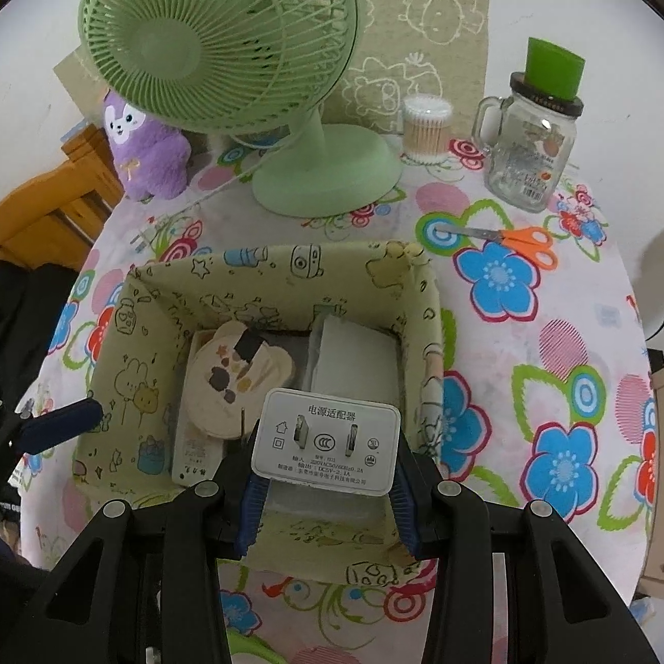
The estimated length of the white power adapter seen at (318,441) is 0.040 metres.
